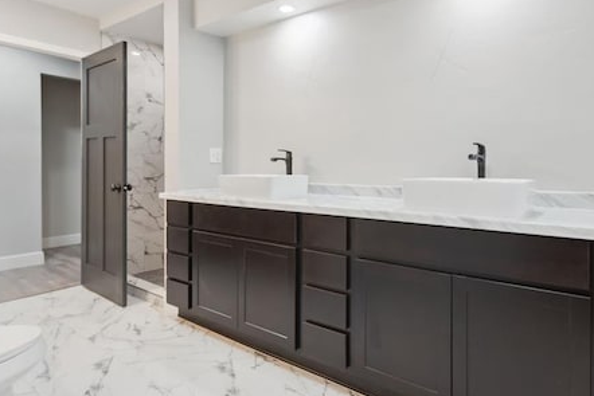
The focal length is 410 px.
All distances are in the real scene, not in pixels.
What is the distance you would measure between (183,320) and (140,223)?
1390mm

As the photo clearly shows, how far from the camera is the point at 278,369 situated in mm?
2288

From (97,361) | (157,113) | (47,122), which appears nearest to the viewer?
(97,361)

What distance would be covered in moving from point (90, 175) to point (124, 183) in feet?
2.08

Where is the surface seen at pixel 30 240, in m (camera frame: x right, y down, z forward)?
(-2.85, 0.45, 4.51)

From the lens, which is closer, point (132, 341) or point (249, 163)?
point (132, 341)

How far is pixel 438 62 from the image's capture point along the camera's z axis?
215cm

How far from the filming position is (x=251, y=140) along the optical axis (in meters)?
3.11

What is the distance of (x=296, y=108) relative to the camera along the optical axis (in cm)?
282

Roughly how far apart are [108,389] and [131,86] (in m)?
2.69

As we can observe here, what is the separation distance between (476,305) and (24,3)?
384 centimetres

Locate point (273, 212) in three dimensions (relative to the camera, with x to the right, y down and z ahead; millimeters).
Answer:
(-124, 75, 2229)

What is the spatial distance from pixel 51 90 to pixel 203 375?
15.1ft

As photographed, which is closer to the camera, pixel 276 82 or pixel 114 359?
pixel 114 359

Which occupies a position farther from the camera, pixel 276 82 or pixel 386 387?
pixel 276 82

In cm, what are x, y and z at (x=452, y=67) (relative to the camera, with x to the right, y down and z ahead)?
(82, -69, 210)

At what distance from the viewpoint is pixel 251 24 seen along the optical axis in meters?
2.95

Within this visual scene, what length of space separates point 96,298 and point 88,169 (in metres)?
1.09

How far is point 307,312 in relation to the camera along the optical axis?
6.99 feet

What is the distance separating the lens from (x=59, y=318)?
3016mm

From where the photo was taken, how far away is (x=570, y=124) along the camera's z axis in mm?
1786

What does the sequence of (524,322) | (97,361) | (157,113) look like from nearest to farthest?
(524,322) < (97,361) < (157,113)

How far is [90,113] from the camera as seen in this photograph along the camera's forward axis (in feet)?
11.5
